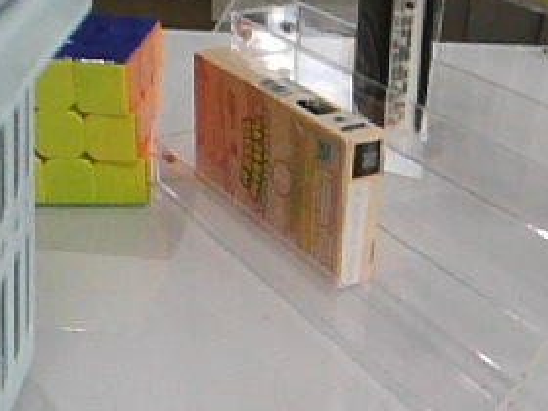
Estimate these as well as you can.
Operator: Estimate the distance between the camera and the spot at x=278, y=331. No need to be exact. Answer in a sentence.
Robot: It's roughly 0.46 m from the lens.
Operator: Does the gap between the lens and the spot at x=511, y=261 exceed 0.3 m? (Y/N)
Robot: Y
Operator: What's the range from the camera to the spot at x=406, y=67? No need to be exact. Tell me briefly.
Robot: About 0.48 m.
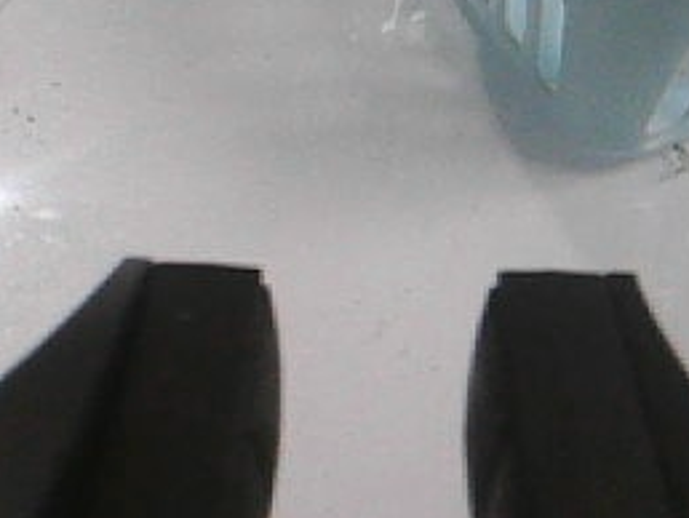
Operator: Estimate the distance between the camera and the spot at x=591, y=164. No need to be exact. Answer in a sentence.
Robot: It's roughly 0.40 m from the lens.
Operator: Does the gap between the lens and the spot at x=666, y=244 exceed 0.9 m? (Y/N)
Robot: N
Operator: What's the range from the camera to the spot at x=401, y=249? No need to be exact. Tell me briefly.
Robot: About 0.39 m.
